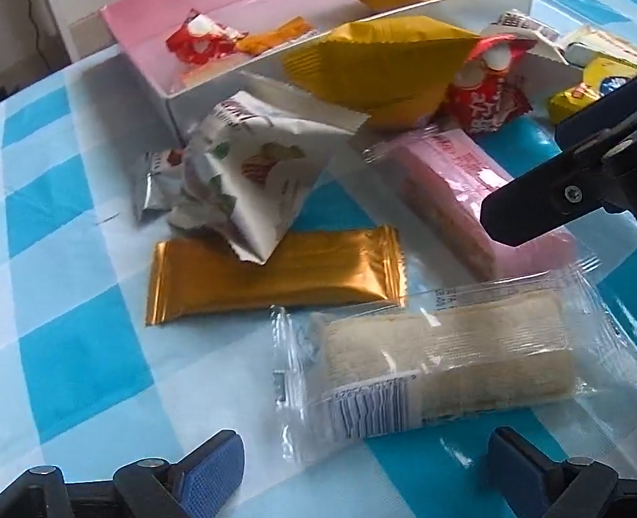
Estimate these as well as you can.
I'd like to know the distance between the point at (574, 484) and the point at (225, 279). [centimetres] Tell me briefly.
Answer: My estimate is 14.8 centimeters.
Nearer to camera: the point at (225, 279), or the point at (574, 484)? Tell me briefly.
Answer: The nearer one is the point at (574, 484).
what depth is the point at (78, 389) at
[centimetres] Tell me briefly.
Answer: About 17.6 centimeters from the camera.
What is the depth value of the point at (363, 248) (centimetres)? Tell me briefly.
Answer: It's 20.0 centimeters away.
How much distance separates the camera from the point at (414, 250) (centimetres)? Tell me briefly.
Answer: 20.4 centimeters from the camera.
